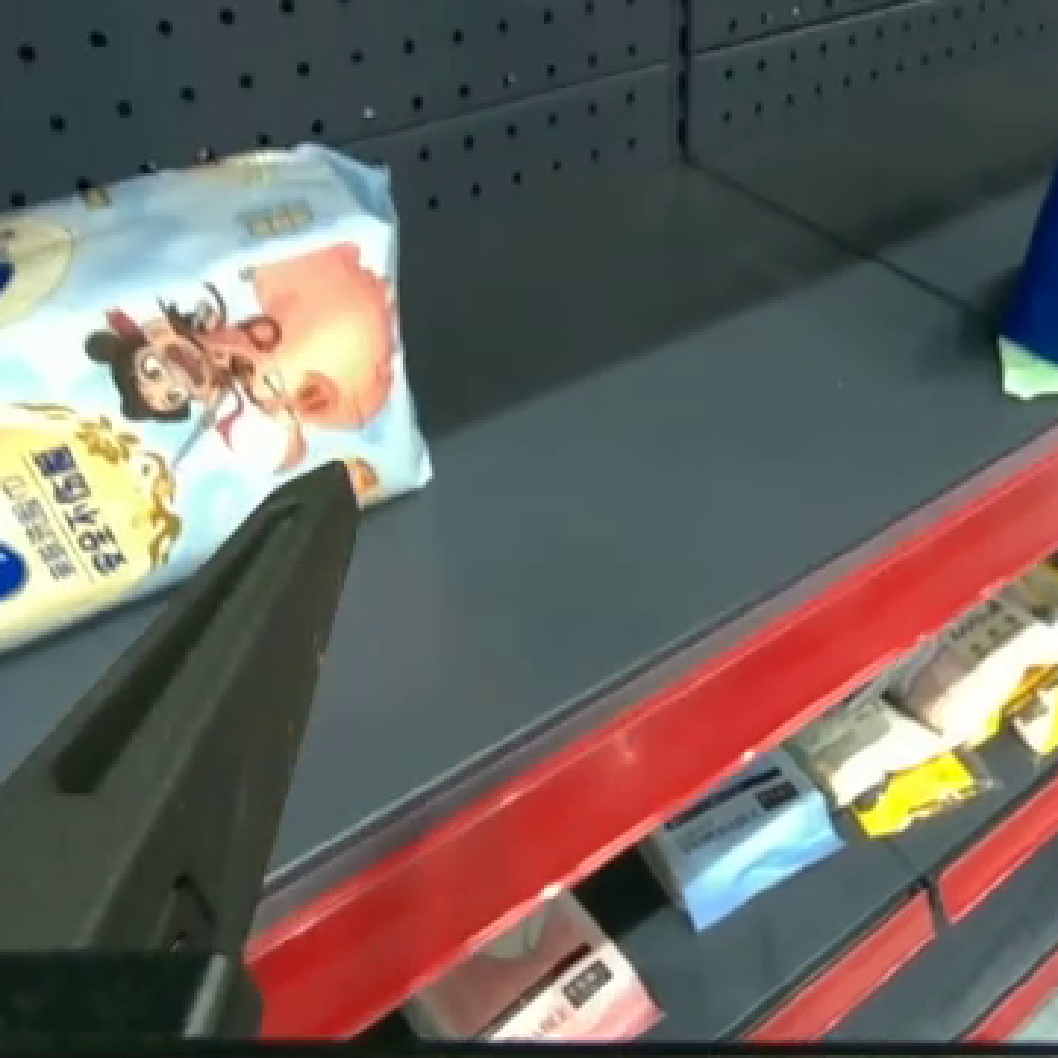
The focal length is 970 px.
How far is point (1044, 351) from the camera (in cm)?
38.5
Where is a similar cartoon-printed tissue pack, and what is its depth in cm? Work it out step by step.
Location: (30, 386)
Endpoints: (1, 219), (91, 612)
Apparent size = √((91 - 1)² + (612 - 219)²) = 403 px
True size ≈ 11.2 cm
Depth = focal length × true size / apparent size = 970 × 11.2 / 403 = 27.0 cm
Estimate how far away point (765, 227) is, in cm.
49.6
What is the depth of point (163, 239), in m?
0.27
